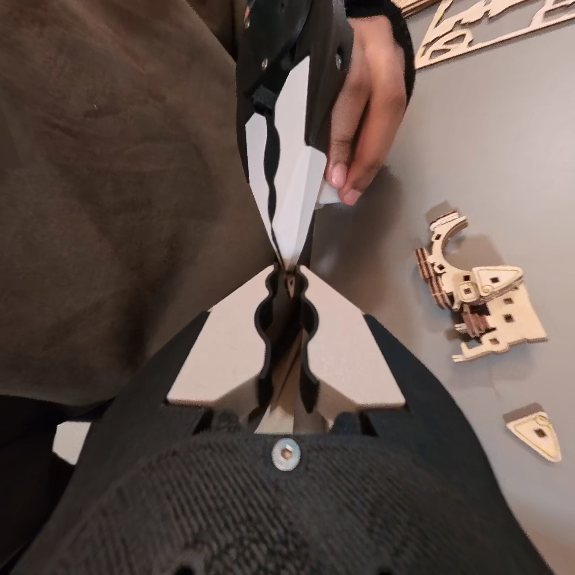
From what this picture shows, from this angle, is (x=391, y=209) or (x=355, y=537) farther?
(x=391, y=209)

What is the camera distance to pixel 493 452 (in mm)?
119

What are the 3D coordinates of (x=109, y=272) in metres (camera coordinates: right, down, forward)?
(-0.134, -0.011, 0.181)

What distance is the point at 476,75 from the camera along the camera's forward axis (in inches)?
7.73

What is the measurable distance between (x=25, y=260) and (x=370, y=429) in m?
0.220

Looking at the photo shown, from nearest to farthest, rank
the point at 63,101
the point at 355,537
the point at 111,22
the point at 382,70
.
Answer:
the point at 355,537
the point at 382,70
the point at 63,101
the point at 111,22

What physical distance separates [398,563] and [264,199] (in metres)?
0.150

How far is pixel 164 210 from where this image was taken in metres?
0.201

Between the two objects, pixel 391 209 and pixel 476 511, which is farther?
pixel 391 209

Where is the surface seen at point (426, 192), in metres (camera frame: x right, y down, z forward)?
(0.108, -0.074, 0.187)

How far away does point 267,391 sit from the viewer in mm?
76

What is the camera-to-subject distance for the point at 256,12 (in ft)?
0.459

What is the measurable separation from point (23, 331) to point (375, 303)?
23.9cm

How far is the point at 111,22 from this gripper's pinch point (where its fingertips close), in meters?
0.243

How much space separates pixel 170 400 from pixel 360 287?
160 millimetres

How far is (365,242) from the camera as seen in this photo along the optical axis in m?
0.204

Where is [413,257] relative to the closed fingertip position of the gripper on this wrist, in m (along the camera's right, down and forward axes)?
(0.092, -0.007, 0.023)

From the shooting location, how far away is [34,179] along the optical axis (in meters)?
0.160

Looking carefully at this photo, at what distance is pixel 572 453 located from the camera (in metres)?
0.105

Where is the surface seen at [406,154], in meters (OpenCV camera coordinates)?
(0.104, -0.117, 0.211)

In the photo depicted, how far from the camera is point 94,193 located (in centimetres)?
17.8

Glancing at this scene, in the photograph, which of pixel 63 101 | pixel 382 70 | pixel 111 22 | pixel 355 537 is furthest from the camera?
pixel 111 22

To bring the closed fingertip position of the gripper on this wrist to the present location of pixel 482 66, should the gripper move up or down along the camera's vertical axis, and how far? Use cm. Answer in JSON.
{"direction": "up", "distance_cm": 16.5}

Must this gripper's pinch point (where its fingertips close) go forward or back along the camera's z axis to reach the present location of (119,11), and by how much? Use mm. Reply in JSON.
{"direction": "forward", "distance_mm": 41}

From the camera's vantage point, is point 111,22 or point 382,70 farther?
point 111,22

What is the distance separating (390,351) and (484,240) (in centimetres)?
12.9

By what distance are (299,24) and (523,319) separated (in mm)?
176
